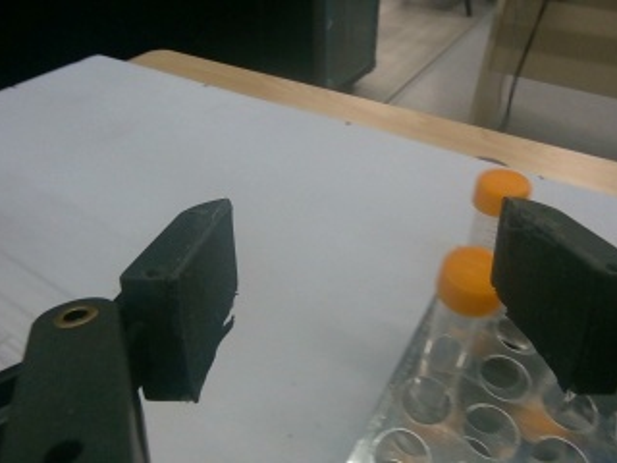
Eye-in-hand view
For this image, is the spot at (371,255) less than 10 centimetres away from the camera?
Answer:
no
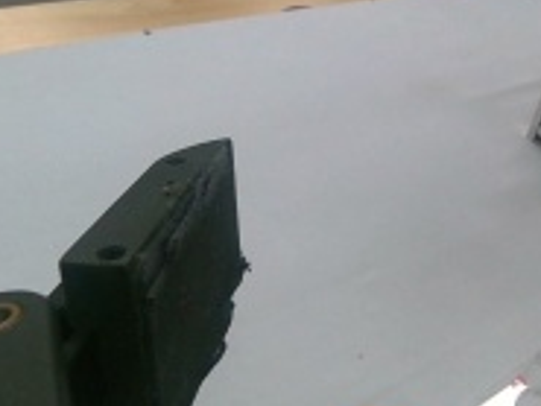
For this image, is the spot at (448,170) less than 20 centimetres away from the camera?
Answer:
no
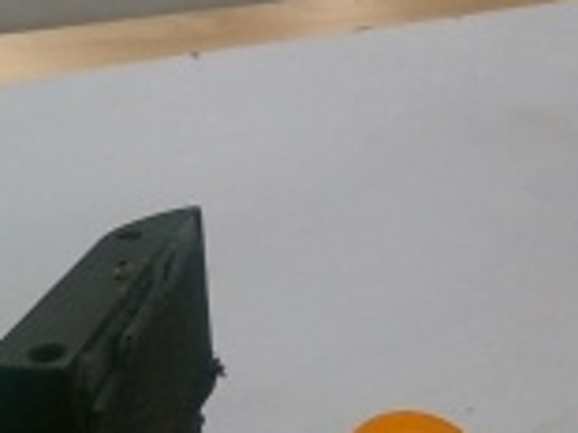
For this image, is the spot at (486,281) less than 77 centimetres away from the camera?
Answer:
yes
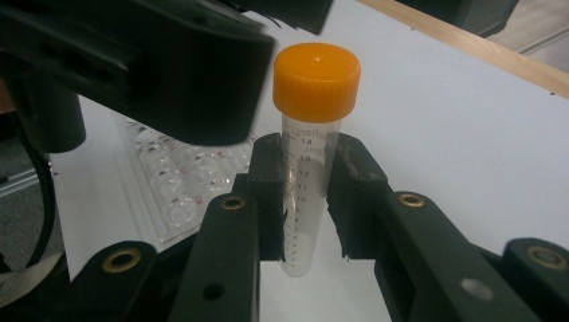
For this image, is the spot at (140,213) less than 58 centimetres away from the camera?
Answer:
yes
